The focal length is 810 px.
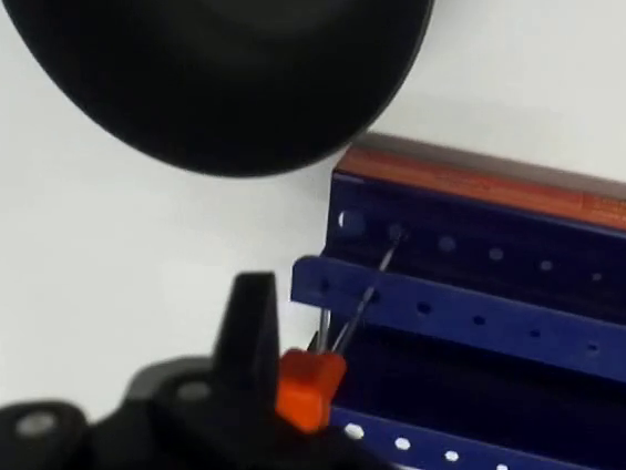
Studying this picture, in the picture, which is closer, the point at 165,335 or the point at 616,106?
the point at 616,106

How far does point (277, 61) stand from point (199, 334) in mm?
173

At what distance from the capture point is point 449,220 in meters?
0.35

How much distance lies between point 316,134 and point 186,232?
12.8cm

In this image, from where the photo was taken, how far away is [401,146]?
37.8 centimetres

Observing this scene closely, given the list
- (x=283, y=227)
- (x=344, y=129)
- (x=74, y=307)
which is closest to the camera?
(x=344, y=129)

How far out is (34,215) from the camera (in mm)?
471

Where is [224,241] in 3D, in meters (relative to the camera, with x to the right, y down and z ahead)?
(-0.046, 0.004, 0.435)

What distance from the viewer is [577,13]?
327 mm

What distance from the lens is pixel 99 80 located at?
1.161 feet

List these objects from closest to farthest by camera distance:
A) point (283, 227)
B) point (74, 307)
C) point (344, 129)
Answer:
point (344, 129), point (283, 227), point (74, 307)

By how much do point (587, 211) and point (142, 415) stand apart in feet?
0.88

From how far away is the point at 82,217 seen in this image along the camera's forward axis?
461 millimetres

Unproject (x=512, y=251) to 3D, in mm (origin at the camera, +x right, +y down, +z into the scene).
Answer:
(86, 7, 342)

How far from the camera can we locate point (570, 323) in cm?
30.7

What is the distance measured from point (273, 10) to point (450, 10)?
0.08 metres

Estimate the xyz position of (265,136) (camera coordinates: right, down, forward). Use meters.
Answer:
(-0.020, -0.041, 0.351)

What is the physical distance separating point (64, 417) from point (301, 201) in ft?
1.00

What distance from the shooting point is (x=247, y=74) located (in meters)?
0.37

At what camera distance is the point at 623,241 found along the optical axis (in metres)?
0.32

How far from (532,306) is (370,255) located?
0.256 feet

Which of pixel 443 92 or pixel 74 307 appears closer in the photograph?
pixel 443 92
